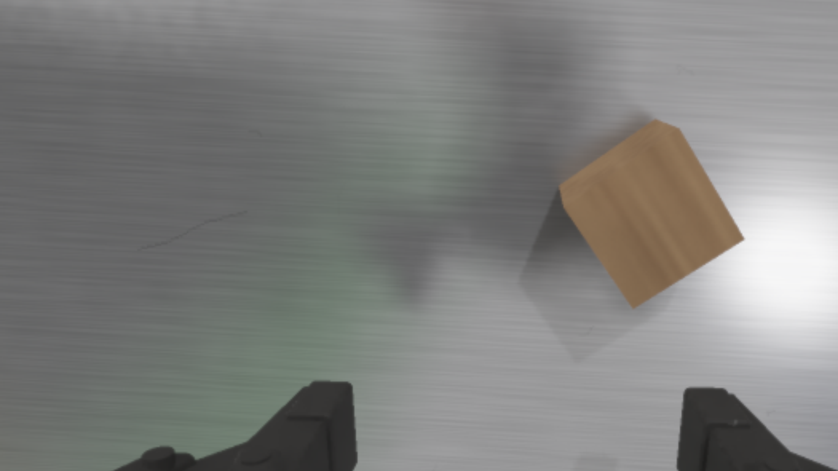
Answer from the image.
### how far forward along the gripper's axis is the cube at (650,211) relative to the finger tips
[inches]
0.6in.

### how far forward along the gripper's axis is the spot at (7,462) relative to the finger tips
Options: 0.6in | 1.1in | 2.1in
2.1in

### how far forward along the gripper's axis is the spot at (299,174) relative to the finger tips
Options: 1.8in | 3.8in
1.8in

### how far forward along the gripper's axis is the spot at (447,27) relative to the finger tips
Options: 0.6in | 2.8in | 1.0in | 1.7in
1.7in

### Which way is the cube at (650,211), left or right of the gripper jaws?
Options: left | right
right

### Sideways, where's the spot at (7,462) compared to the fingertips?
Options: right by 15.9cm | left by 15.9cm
left by 15.9cm

